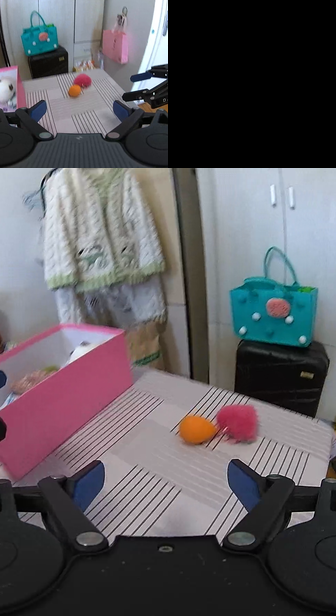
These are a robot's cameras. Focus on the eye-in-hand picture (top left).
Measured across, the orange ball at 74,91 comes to 4 cm.
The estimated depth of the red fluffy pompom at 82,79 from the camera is 43 cm.
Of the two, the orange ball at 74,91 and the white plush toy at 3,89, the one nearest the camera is the white plush toy.
